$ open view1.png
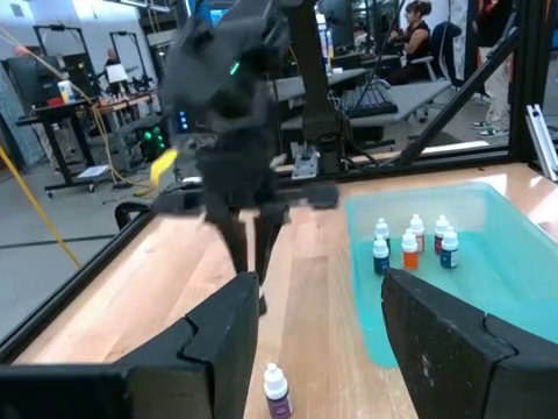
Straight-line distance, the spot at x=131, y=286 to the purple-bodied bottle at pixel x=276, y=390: 321 millimeters.
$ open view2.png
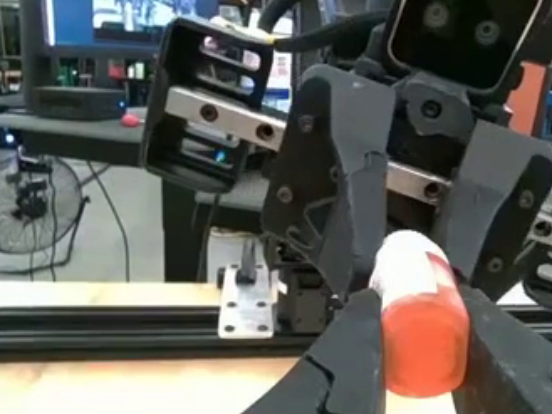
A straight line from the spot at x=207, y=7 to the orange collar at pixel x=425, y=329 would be 1490 millimeters long.
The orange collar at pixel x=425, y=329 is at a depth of 89 millimeters.
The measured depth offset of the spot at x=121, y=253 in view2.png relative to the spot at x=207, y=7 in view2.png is 1707 millimeters.
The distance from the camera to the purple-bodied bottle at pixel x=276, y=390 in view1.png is 279 millimeters.
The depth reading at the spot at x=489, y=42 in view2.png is 179 millimeters.
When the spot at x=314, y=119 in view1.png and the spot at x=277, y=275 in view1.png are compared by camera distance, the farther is the spot at x=314, y=119 in view1.png.
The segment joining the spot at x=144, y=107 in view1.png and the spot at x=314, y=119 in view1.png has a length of 4634 millimeters.
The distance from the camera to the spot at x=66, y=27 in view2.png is 981 millimeters.
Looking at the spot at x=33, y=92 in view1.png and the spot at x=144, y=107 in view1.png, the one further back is the spot at x=144, y=107 in view1.png.
